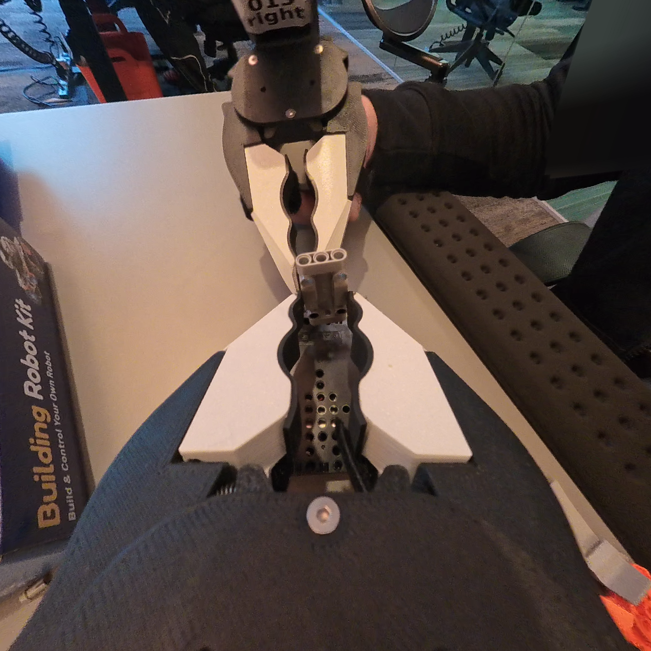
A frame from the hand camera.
How far is the spot at column 120, row 204 from where the picture was taken (metres)? Reply in plain English.

Depth: 0.277 m.

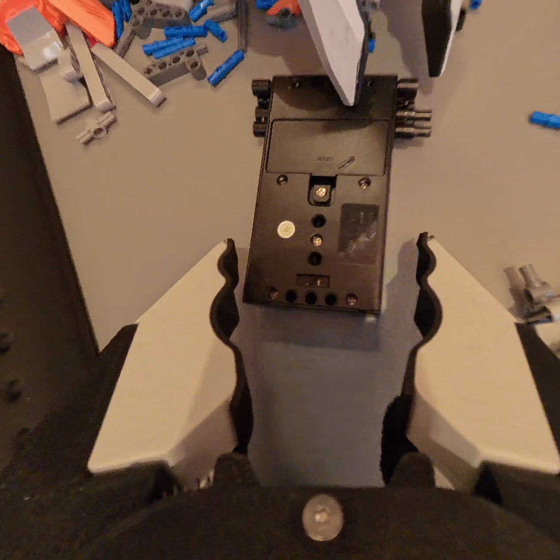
How far is the spot at column 109, row 43 from where the picture was taken (metres)? Reply in plain English.

Depth: 0.207 m.

